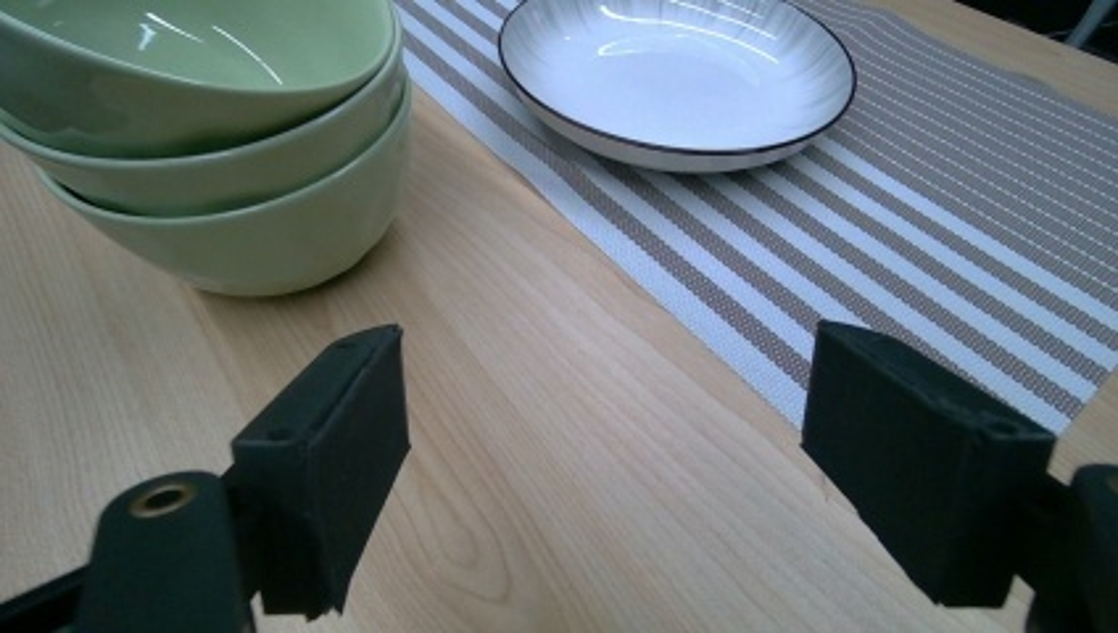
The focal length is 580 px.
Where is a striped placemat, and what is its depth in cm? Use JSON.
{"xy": [924, 238], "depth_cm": 26.0}
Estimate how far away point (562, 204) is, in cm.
26.5
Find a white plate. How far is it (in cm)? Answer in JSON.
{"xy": [678, 72], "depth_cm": 32.9}
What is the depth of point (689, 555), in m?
0.174
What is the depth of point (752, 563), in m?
0.173
